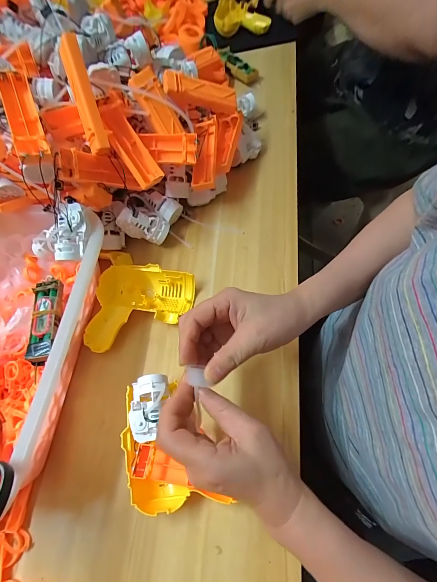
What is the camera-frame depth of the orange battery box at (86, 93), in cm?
33.1
